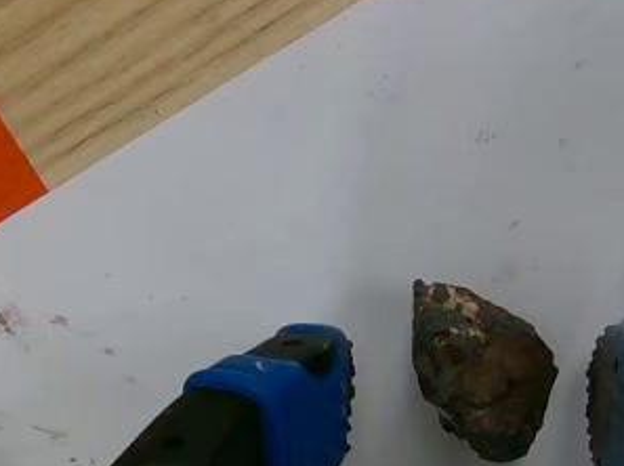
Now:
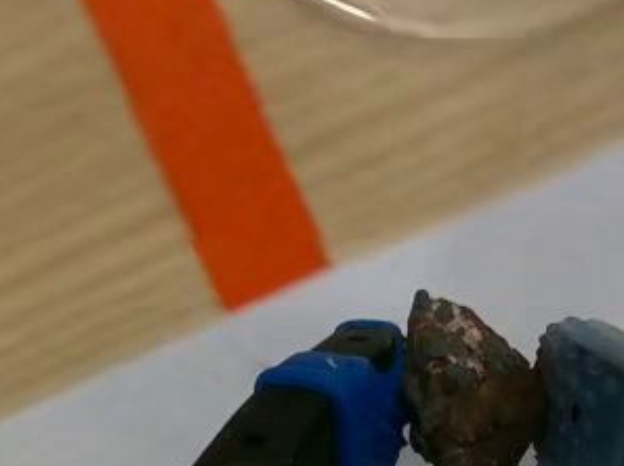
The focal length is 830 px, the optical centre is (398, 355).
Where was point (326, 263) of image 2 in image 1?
[39, 187]
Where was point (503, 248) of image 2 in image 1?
[230, 149]
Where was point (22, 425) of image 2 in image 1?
out of view
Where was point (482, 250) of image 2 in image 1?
[207, 154]
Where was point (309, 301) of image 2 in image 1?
[27, 233]
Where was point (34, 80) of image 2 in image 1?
out of view
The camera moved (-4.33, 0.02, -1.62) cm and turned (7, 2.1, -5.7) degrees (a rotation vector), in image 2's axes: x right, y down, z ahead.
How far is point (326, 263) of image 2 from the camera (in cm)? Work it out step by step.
In image 1: (39, 187)
Lens distortion: small
With the camera's turn undone = (39, 187) rotated by (-7, -2.1, 5.7) degrees = (23, 253)
Parallax in x = 23 - 326 = -303 px
Pixels from centre = 23 - 398 = -375 px
Depth = (focal length * move right - pixels from centre * move ahead) / parallax = (830 * (-4.33) - (-375) * (-1.62)) / (-303) = (-3593.9 - 607.5) / (-303) = -4201.4 / (-303) = 13.9 cm
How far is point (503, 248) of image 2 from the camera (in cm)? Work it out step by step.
In image 1: (230, 149)
Lens distortion: small
With the camera's turn undone = (230, 149) rotated by (-7, -2.1, 5.7) degrees = (219, 236)
Parallax in x = 219 - 503 = -284 px
Pixels from centre = 219 - 398 = -179 px
Depth = (focal length * move right - pixels from centre * move ahead) / parallax = (830 * (-4.33) - (-179) * (-1.62)) / (-284) = (-3593.9 - 289.98) / (-284) = -3883.88 / (-284) = 13.7 cm
